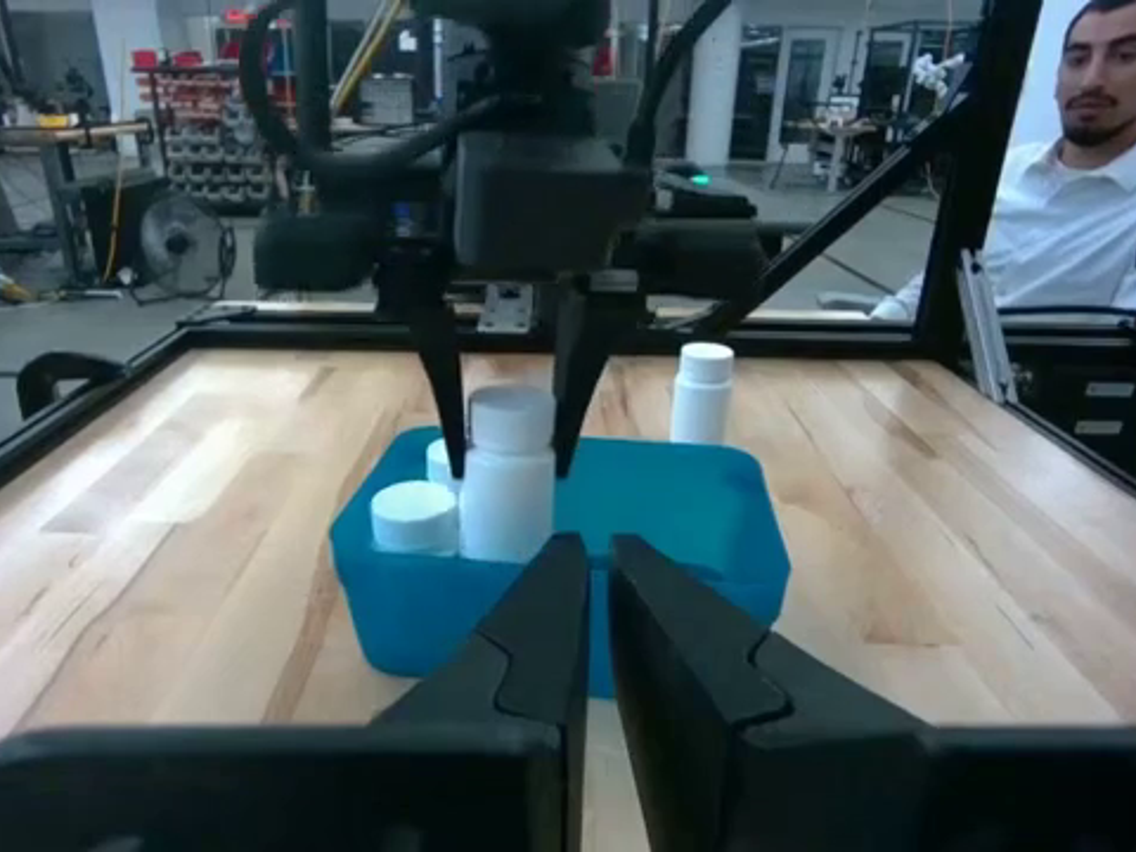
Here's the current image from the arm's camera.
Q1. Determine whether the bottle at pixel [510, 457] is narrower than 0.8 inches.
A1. no

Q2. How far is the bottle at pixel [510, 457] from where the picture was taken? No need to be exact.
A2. In this image, the depth of the bottle at pixel [510, 457] is roughly 12 inches.

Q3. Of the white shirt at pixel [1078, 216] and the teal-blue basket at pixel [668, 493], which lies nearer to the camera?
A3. Of the white shirt at pixel [1078, 216] and the teal-blue basket at pixel [668, 493], the shallower in depth is the teal-blue basket.

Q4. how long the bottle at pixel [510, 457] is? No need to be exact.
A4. At full length, the bottle at pixel [510, 457] measures close to 3 inches.

